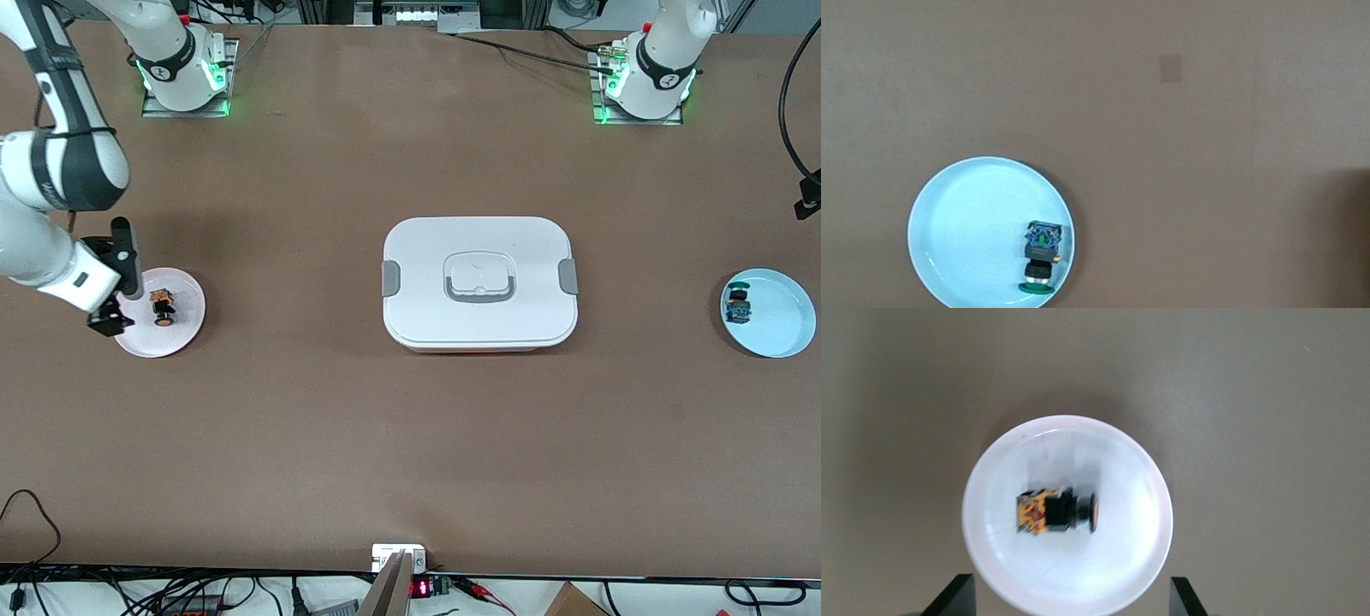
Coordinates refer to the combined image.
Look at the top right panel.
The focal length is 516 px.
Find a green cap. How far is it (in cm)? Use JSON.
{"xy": [1042, 255], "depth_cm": 56.1}
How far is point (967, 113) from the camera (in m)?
0.566
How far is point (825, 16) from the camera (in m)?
0.549
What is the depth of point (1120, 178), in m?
0.579
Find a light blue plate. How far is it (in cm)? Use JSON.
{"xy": [967, 279], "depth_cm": 58.7}
